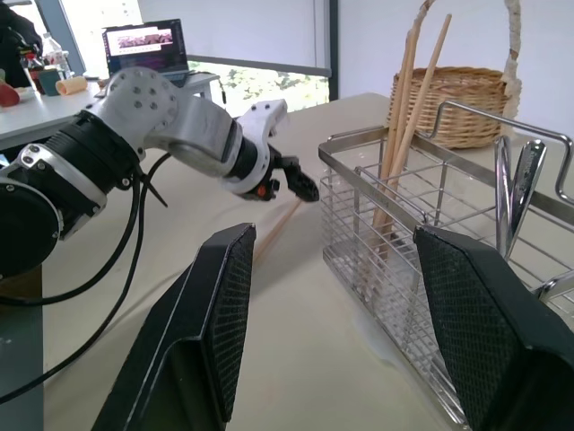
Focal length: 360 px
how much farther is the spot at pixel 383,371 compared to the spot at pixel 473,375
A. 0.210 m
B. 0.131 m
A. 0.210 m

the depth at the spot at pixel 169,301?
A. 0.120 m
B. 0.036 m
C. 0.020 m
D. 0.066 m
D. 0.066 m

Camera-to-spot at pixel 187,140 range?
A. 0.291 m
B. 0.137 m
A. 0.291 m

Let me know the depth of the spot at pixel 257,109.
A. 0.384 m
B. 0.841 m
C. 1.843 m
A. 0.384 m

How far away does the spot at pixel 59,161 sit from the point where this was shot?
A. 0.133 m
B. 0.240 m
B. 0.240 m

